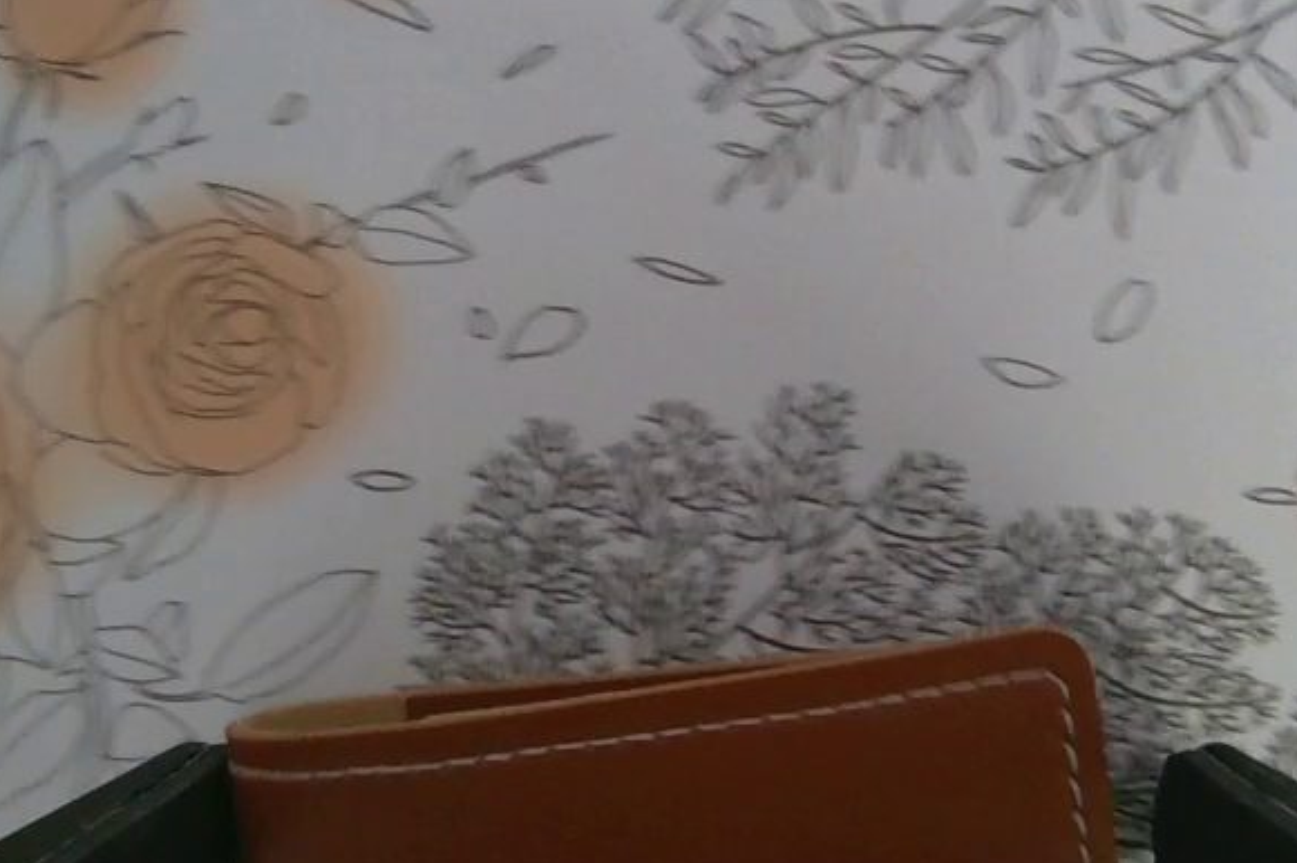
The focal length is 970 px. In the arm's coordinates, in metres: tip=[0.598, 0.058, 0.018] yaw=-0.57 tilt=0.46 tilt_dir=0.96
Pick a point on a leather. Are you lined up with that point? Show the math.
Leather: pixel (799, 817)
Where the gripper would land: (706, 794)
Offset right in the picture ≈ 0.007 m
Offset up in the picture ≈ 0.003 m
Picture right, in the arm's axes = (cos(yaw), sin(yaw)) = (cos(-0.57), sin(-0.57)) = (0.842, -0.540)
Picture up, in the arm's axes = (-sin(yaw), cos(yaw)) = (0.540, 0.842)
Move = offset right × picture right + offset up × picture up = 0.007 × (0.842, -0.540) + 0.003 × (0.540, 0.842) = (0.008, -0.001) m
Goal = tip + move = (0.598, 0.058) + (0.008, -0.001) = (0.606, 0.057) m
Distance to move = √(0.008² + (-0.001)²) = 0.008 m
Lined up (within 0.02 m)? 0.008 < 0.02, so yes
